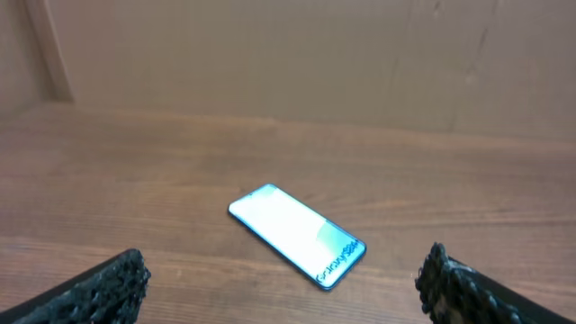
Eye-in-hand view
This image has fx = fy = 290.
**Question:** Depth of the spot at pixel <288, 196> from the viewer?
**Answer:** 15.0 inches

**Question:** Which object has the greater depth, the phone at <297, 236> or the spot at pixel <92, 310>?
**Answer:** the phone at <297, 236>

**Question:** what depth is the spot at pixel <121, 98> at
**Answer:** 24.7 inches

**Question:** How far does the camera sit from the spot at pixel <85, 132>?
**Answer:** 20.7 inches

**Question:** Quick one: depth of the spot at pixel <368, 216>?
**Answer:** 14.7 inches

